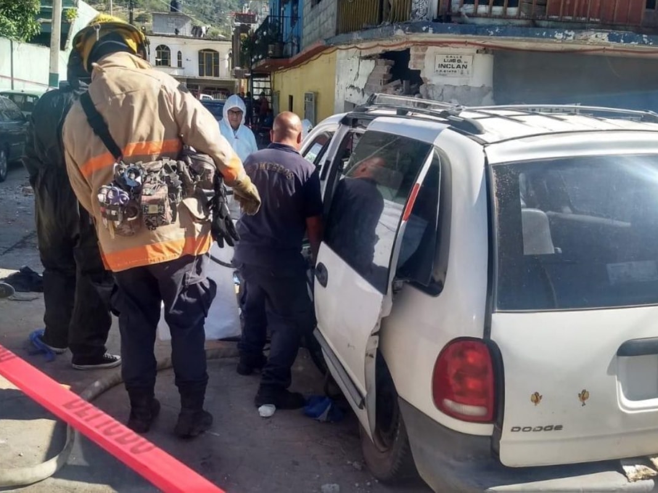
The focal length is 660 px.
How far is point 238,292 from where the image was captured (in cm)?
503

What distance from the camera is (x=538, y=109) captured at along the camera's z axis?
3.52 meters

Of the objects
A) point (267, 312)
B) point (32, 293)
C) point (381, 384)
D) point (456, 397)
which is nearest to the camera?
point (456, 397)

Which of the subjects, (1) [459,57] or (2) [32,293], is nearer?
(2) [32,293]

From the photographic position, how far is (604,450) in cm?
222

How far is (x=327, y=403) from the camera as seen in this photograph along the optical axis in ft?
12.0

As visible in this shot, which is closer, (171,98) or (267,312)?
(171,98)

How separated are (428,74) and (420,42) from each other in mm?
416

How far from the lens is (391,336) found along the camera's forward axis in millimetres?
2543

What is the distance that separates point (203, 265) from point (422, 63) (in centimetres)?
589

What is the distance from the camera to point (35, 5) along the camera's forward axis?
909 inches

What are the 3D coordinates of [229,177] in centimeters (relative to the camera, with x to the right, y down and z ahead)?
(-48, -33, 314)

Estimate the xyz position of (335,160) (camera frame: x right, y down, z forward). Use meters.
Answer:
(0.04, -0.51, 3.87)

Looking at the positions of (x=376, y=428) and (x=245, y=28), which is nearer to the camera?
(x=376, y=428)

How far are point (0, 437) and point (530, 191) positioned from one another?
2.76m

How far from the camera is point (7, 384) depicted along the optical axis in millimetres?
3781

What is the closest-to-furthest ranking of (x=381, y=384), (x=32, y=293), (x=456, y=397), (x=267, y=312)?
(x=456, y=397)
(x=381, y=384)
(x=267, y=312)
(x=32, y=293)

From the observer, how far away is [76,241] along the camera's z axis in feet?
12.6

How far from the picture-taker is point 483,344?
215cm

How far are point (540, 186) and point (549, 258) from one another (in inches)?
11.0

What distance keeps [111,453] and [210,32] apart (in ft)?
241

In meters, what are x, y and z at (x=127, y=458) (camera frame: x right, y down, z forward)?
(-0.80, 0.84, 2.60)

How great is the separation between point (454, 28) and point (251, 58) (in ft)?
56.8
